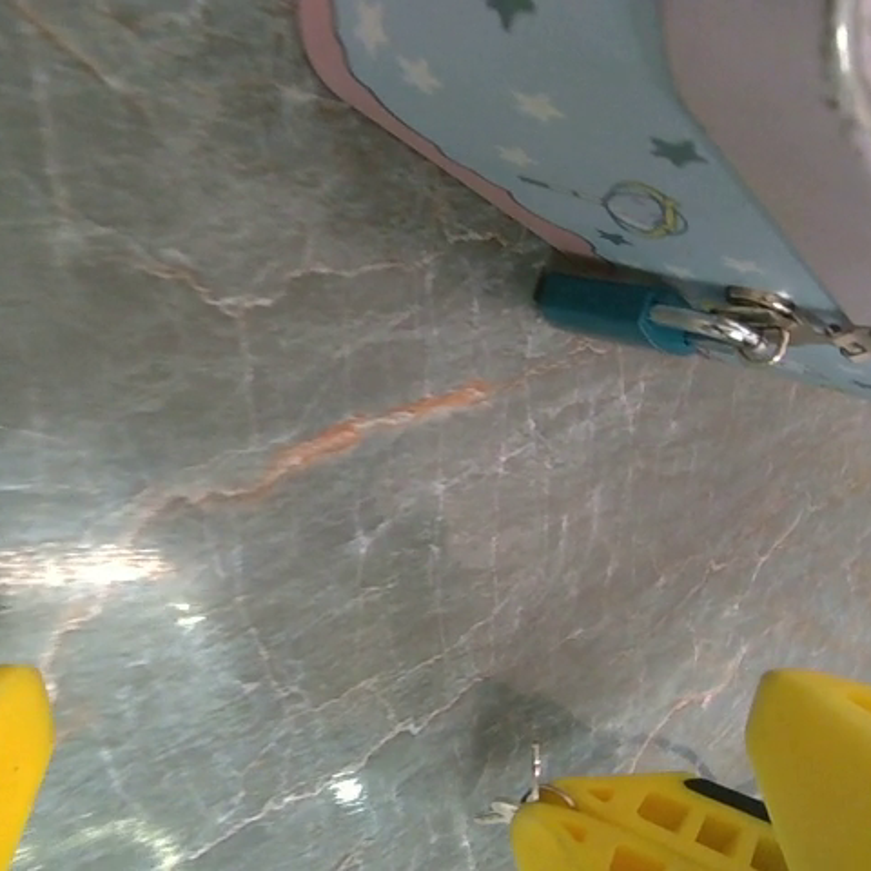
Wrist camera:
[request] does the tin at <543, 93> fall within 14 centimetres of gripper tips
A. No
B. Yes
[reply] B. Yes
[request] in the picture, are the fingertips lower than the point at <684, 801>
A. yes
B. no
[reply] B. no
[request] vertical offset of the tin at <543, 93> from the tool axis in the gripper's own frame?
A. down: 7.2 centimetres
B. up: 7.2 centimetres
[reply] B. up: 7.2 centimetres
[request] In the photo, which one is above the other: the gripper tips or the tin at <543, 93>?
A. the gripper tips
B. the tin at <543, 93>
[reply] B. the tin at <543, 93>
